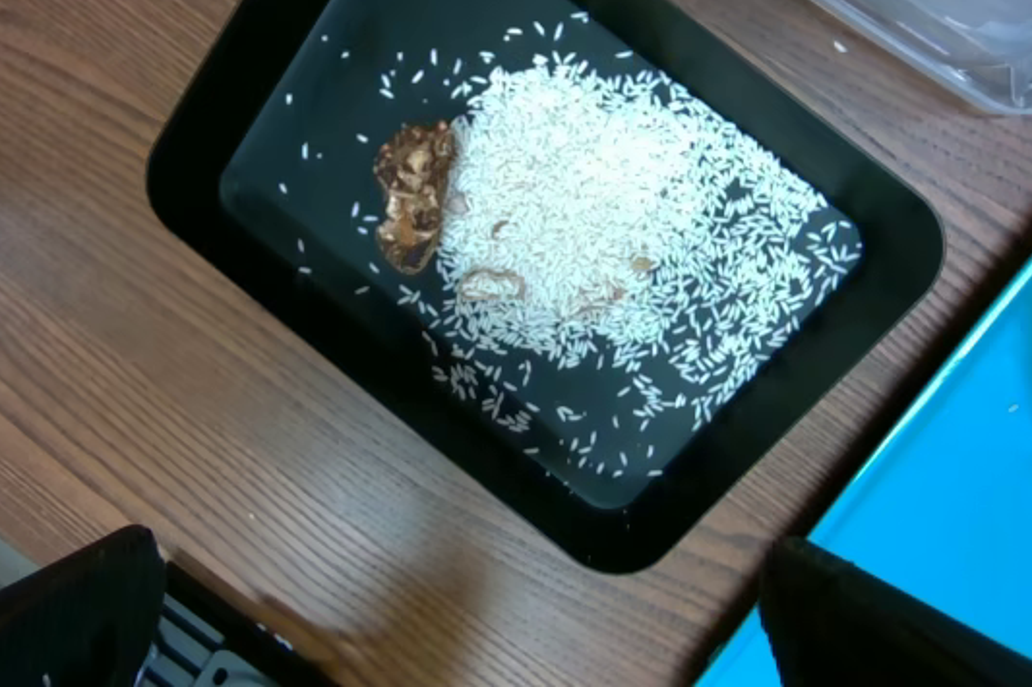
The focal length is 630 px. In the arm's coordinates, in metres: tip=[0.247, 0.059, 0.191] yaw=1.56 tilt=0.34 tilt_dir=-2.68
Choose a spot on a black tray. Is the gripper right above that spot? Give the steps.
Black tray: pixel (614, 521)
Going straight down, the gripper lands at: (532, 352)
Offset right in the picture ≈ 0.040 m
Offset up in the picture ≈ -0.078 m
Picture right, in the arm's axes = (cos(yaw), sin(yaw)) = (cos(1.56), sin(1.56)) = (0.011, 1.000)
Picture up, in the arm's axes = (-sin(yaw), cos(yaw)) = (-1.000, 0.011)
Move = offset right × picture right + offset up × picture up = 0.040 × (0.011, 1.000) + (-0.078) × (-1.000, 0.011) = (0.078, 0.039) m
New position = tip + move = (0.247, 0.059) + (0.078, 0.039) = (0.325, 0.098) m
Distance to move = √(0.078² + 0.039²) = 0.087 m
Lined up (within 0.02 m)? 0.087 ≥ 0.02, so no
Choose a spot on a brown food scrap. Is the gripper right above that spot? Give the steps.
Brown food scrap: pixel (417, 153)
Going straight down, the gripper lands at: (532, 352)
Offset right in the picture ≈ -0.047 m
Offset up in the picture ≈ 0.083 m
Picture right, in the arm's axes = (cos(yaw), sin(yaw)) = (cos(1.56), sin(1.56)) = (0.011, 1.000)
Picture up, in the arm's axes = (-sin(yaw), cos(yaw)) = (-1.000, 0.011)
Move = offset right × picture right + offset up × picture up = -0.047 × (0.011, 1.000) + 0.083 × (-1.000, 0.011) = (-0.084, -0.046) m
New position = tip + move = (0.247, 0.059) + (-0.084, -0.046) = (0.163, 0.013) m
Distance to move = √((-0.084)² + (-0.046)²) = 0.096 m
Lined up (within 0.02 m)? 0.096 ≥ 0.02, so no
